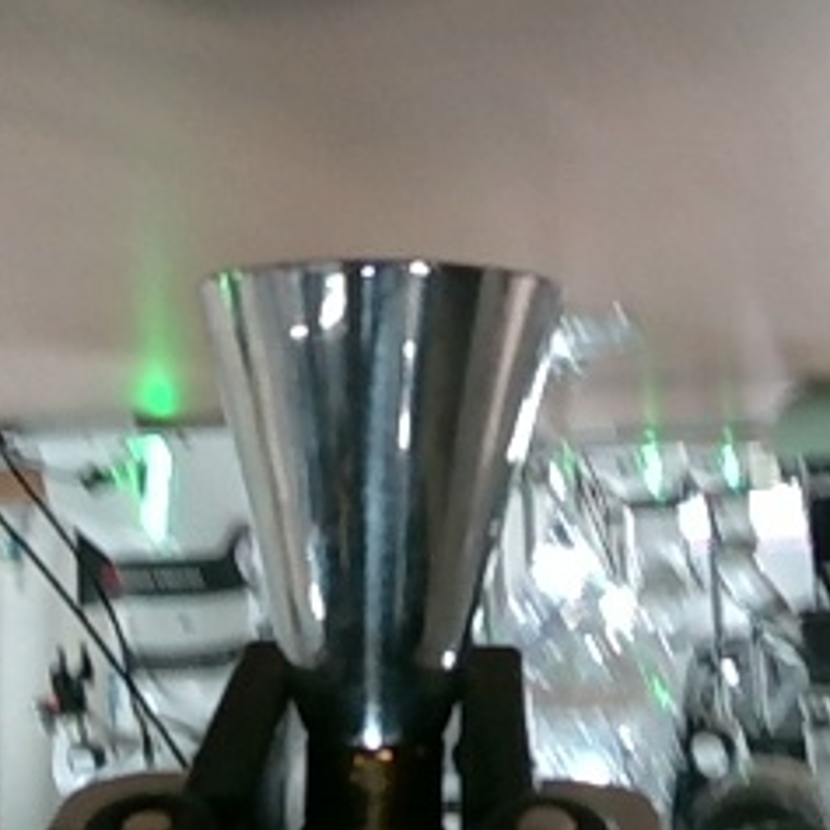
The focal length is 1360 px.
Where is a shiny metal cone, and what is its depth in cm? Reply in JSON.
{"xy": [376, 383], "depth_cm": 13.3}
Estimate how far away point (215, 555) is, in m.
1.150
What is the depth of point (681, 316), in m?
0.501
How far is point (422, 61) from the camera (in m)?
0.180
